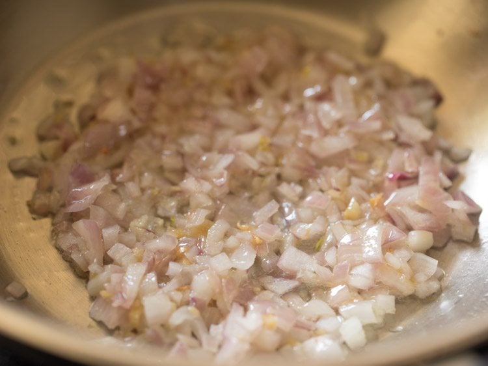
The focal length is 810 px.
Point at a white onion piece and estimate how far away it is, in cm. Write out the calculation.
Position in the image: (91, 239)
Endpoints: (83, 219), (100, 264)
Apparent span = sqrt((100 - 83)^2 + (264 - 219)^2) = 48 px
Actual span: about 1.3 cm
Distance = focal length * actual span / apparent span = 810 * 1.3 / 48 = 21.9 cm
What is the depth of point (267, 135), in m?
0.26
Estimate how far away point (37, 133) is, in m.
0.26
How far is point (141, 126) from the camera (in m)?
0.26
